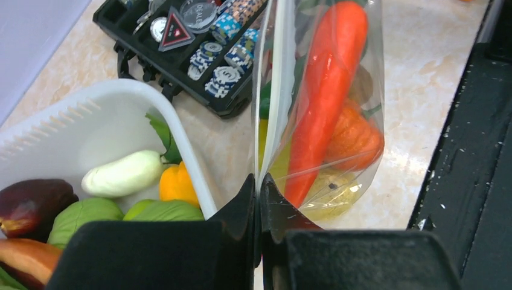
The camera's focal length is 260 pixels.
### Does the red pepper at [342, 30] appear to the left or to the right of the black case at [164, 64] in the frame?
right

### Toward the red pepper: must the pale vegetable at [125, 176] shift left or right in the frame?
right

### Is the red pepper supposed to come closer to the camera or go farther from the camera to get to the black case at [164, 64]?
farther

### Given a 5 inches finger opening, is the pale vegetable narrow enough?
Yes

### Which way does the red pepper need to move relative to the camera to reach the pale vegetable, farther or closer?
farther

### On the screen, to get to the pale vegetable, which vertical direction does the black case at [164, 64] need to take?
down

